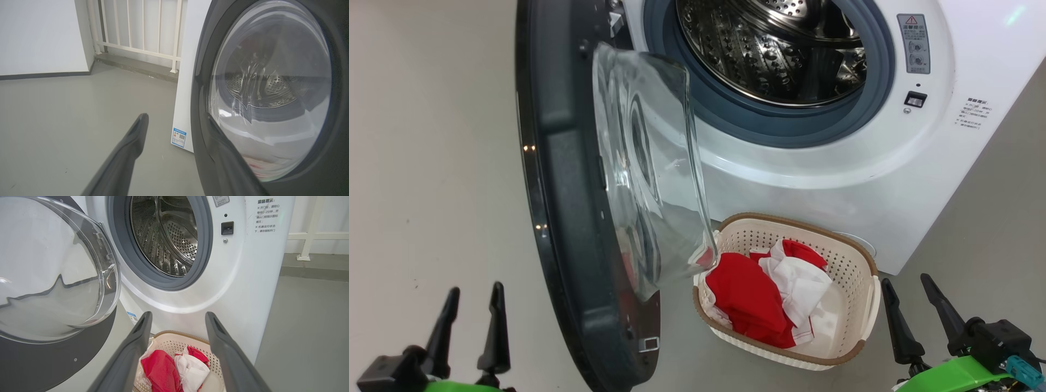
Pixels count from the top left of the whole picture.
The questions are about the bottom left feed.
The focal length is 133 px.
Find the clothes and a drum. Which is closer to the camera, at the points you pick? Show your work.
Clothes: pixel (163, 365), depth ≈ 42.0 cm
Drum: pixel (163, 237), depth ≈ 71.3 cm
Comparison: 42.0 < 71.3
Closer: clothes
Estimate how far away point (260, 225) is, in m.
0.217
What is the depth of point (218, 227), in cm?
27.1
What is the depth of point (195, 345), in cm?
48.8
